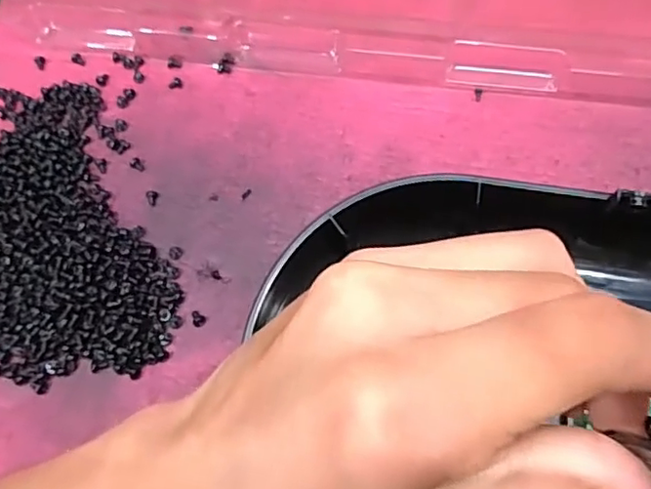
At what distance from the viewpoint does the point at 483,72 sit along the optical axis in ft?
0.909

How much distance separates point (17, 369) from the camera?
0.246 meters

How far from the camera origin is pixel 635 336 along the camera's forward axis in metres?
0.112

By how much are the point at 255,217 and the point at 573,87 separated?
158mm

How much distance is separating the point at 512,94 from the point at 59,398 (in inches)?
9.20

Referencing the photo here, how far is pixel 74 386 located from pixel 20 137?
0.376 ft

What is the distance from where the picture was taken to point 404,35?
0.284 meters

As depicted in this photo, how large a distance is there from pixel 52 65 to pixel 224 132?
0.310 ft

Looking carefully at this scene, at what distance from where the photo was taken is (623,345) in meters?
0.111

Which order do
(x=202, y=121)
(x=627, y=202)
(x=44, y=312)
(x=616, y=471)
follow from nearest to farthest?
(x=616, y=471) → (x=627, y=202) → (x=44, y=312) → (x=202, y=121)

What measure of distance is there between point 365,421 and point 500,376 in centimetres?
2.5

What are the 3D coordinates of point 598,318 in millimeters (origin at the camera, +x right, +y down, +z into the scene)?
(50, 13, 112)

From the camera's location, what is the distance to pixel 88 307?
0.246 m

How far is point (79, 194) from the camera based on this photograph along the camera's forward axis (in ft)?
0.870

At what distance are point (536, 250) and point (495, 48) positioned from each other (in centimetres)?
16.9

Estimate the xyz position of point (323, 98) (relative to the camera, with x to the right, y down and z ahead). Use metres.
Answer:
(-0.001, -0.070, 0.277)

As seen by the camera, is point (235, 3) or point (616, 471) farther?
point (235, 3)

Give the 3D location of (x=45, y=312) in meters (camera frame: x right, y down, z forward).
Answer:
(-0.113, 0.026, 0.247)

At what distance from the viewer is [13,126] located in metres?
0.276

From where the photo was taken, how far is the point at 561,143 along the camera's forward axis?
0.266m

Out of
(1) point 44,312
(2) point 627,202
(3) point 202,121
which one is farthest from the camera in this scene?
(3) point 202,121

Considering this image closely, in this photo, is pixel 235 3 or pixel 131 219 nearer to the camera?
pixel 131 219
